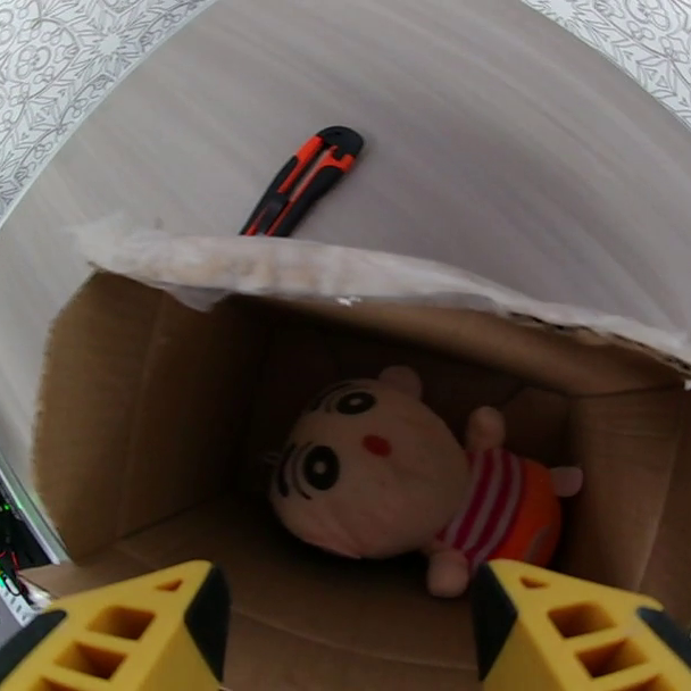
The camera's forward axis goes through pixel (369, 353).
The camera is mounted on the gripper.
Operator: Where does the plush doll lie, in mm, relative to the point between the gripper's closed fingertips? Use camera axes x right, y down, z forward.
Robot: (7, 13, 131)
